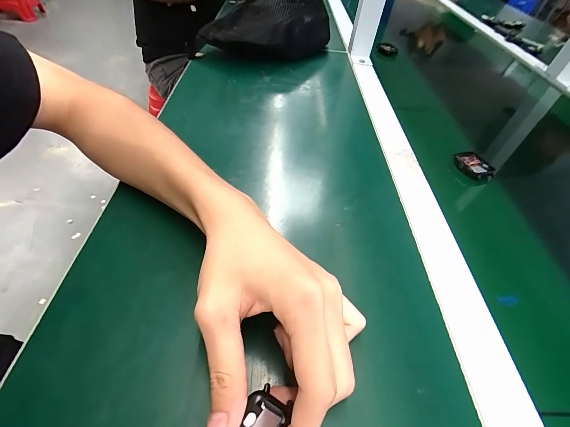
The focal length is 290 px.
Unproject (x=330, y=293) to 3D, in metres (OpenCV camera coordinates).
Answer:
(0.027, 0.047, 0.173)

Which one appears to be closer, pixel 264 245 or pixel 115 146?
pixel 264 245

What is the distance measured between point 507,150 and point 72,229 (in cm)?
147.9

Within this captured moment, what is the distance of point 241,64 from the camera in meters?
0.534

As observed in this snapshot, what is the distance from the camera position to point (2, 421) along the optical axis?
0.547ft

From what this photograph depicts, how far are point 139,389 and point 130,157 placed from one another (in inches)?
7.39

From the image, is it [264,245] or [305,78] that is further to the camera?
[305,78]

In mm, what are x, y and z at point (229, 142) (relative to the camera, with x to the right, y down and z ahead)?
(-71, -90, 372)

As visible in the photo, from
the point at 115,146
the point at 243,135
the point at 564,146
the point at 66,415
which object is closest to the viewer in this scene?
the point at 66,415

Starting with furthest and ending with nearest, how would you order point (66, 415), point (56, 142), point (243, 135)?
point (56, 142) → point (243, 135) → point (66, 415)

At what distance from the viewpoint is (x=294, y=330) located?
0.507 feet

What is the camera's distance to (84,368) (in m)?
0.187

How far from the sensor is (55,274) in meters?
1.033

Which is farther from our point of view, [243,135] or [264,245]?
[243,135]

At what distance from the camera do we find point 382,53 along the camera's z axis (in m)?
0.636

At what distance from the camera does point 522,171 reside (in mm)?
1094

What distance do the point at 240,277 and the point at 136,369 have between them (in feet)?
0.302

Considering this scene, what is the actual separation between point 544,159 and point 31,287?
1.827 meters

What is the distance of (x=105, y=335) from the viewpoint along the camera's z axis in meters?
0.202

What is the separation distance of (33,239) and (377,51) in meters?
1.302

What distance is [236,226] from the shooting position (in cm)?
21.0

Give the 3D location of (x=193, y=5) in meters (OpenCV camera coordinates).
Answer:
(-0.268, -0.610, 0.854)

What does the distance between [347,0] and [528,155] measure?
60.56 inches
